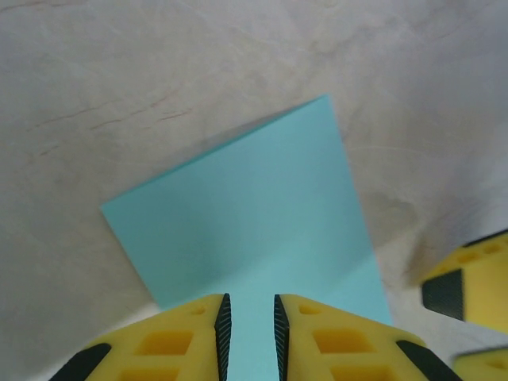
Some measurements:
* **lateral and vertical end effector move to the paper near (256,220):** 2 millimeters right, 12 millimeters up
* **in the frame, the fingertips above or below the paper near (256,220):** below
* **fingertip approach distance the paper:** 32 millimeters
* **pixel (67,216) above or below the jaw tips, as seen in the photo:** above
